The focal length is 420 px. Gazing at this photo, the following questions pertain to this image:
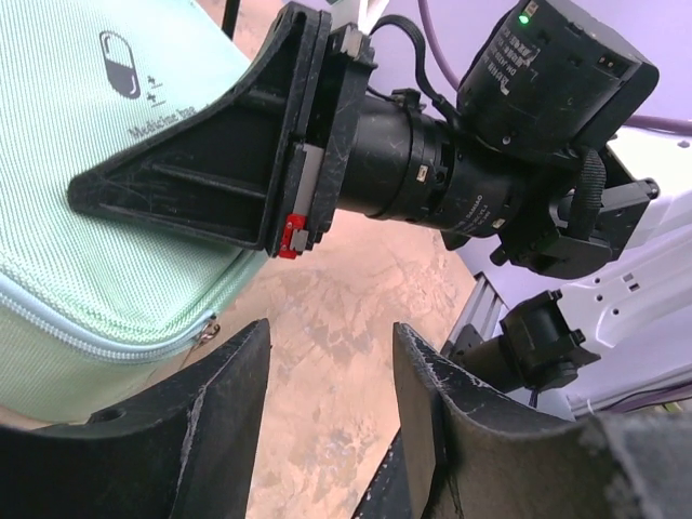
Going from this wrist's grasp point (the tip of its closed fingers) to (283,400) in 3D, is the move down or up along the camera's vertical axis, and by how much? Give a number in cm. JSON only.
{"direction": "down", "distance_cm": 7.5}

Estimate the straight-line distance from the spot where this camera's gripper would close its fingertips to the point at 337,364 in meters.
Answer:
0.227

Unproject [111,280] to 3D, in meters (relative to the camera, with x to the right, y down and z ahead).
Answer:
(-0.094, 0.007, 0.163)

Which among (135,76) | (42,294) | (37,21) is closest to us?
(42,294)

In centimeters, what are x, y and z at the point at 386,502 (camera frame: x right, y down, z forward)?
(2.5, 18.2, 31.8)

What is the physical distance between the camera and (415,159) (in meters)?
0.189

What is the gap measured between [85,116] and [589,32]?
209 millimetres

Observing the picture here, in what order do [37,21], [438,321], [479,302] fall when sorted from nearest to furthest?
[37,21], [438,321], [479,302]

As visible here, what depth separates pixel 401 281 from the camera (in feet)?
1.748

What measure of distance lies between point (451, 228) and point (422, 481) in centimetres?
15.8

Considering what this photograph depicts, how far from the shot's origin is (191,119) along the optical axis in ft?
0.545

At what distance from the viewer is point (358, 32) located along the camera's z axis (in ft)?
0.498

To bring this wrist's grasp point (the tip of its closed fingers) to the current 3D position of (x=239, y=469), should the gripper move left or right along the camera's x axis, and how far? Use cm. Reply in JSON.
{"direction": "left", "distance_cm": 2.1}

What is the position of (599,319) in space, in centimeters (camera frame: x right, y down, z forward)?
(22.9, 5.2, 38.8)

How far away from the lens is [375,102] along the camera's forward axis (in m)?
0.188

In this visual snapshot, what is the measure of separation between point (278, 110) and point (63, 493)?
15.0 centimetres

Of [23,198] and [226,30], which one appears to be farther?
[226,30]

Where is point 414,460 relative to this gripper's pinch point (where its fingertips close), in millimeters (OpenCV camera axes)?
(23, 23, -48)

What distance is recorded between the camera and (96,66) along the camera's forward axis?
202mm

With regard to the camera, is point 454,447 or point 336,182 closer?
point 454,447

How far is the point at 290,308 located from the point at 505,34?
256 millimetres

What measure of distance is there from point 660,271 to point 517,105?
283mm

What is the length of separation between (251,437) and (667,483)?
107 millimetres

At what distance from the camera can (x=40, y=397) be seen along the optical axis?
0.558 feet

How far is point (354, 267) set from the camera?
1.527 ft

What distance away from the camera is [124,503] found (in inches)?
2.19

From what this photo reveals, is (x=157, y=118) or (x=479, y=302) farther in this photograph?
(x=479, y=302)
